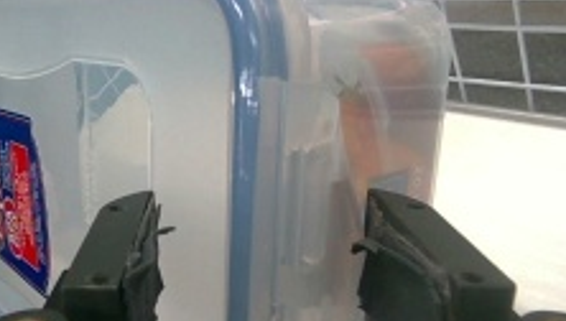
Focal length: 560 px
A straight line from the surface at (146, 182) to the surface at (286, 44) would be 6.1cm long.
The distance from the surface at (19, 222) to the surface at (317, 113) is 16.5cm.
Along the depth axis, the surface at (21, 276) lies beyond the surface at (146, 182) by 8.5cm.
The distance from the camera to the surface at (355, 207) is 11.8cm.
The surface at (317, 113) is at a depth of 9.4cm.
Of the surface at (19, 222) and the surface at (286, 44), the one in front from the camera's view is the surface at (286, 44).
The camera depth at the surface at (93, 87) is 15.4cm.
